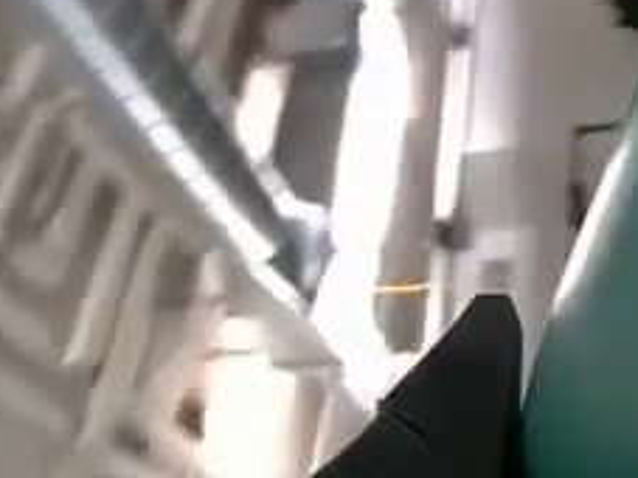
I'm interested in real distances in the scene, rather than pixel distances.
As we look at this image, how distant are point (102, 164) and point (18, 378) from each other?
2.060 ft

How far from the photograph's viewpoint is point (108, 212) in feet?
8.866

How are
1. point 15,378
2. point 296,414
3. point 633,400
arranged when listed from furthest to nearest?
point 296,414 → point 15,378 → point 633,400

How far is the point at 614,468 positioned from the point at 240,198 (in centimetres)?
277.2

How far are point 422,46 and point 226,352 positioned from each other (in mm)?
1637

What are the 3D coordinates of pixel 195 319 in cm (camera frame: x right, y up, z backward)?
(-37.5, -24.9, -299.6)

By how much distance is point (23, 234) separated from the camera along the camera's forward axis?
8.087 feet

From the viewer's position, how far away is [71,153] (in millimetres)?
2597

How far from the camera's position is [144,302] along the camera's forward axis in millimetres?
2810

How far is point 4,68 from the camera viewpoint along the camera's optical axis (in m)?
2.411

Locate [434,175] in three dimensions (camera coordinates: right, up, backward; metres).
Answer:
(0.487, 0.264, -3.759)

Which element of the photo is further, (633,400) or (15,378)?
(15,378)

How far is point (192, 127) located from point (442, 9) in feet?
5.903

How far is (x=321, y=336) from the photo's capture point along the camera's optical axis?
125.58 inches

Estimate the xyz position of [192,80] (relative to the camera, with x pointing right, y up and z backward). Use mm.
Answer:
(-335, 438, -2555)

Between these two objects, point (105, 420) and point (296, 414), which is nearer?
point (105, 420)

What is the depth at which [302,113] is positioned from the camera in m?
3.499

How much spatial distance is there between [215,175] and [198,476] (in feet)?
3.207

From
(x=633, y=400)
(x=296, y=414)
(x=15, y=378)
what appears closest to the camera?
(x=633, y=400)

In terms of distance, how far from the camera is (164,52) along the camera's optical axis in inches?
97.06

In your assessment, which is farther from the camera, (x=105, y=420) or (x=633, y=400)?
(x=105, y=420)

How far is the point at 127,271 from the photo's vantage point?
2760 millimetres

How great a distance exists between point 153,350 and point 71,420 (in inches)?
13.36
